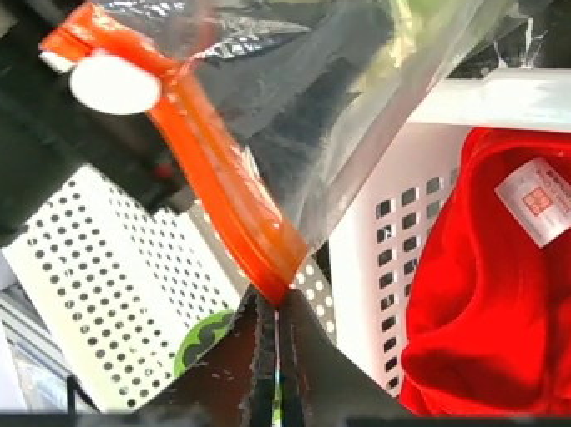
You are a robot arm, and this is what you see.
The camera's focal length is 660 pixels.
what is distance of the spot at (373, 204) to the camera
Answer in a sentence.
Answer: It's roughly 0.242 metres from the lens.
How far off is the spot at (561, 301) from whoever took this picture? Answer in a sentence.
Answer: It's about 0.226 metres away.
From the camera's viewpoint, is the spot at (438, 426) closer in than the spot at (464, 389)? Reply YES or NO.
Answer: YES
Need the closer of the spot at (40, 286) and the spot at (303, 401) to the camera. Answer in a sentence.
Answer: I'd say the spot at (303, 401).
